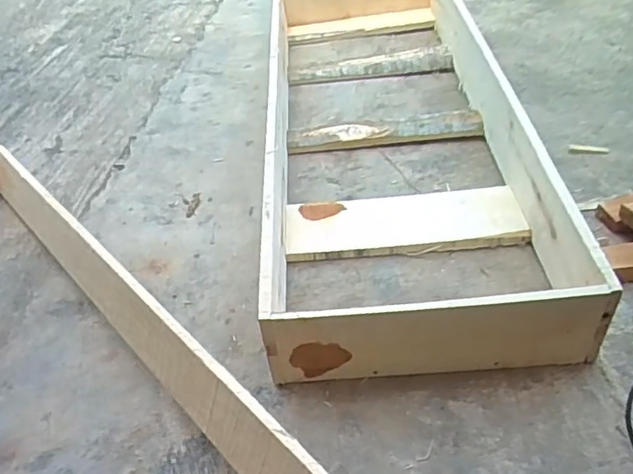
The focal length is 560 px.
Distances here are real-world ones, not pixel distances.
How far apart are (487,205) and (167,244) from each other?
2.011ft

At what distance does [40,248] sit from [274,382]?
0.59m

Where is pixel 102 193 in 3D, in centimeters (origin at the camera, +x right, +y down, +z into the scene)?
(-46.3, -8.8, 124.0)

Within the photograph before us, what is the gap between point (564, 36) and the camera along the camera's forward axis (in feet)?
5.19

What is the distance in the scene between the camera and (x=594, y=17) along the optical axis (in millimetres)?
1624

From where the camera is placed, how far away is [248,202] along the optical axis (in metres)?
1.17

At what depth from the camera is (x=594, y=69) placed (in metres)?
1.43

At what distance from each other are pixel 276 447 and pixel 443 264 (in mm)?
499

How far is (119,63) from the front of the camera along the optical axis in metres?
1.72

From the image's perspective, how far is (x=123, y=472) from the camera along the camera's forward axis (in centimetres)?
73.9

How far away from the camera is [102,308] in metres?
0.93

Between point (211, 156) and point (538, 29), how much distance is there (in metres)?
0.99

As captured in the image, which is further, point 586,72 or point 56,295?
point 586,72

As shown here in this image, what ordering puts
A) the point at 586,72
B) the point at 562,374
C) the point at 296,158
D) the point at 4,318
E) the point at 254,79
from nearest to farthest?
the point at 562,374
the point at 4,318
the point at 296,158
the point at 586,72
the point at 254,79

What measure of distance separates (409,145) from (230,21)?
3.007 ft

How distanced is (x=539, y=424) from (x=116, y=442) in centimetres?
59.2

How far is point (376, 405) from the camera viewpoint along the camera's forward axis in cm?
78.7

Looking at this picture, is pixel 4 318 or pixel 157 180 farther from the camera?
pixel 157 180

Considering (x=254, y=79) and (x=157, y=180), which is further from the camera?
(x=254, y=79)

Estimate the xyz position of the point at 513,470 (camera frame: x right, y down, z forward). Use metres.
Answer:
(0.256, 0.303, 0.695)

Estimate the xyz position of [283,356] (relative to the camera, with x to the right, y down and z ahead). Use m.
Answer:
(-0.047, 0.172, 0.786)

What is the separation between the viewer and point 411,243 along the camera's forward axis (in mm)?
1016

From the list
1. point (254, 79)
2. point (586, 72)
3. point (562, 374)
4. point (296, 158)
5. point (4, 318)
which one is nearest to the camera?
point (562, 374)
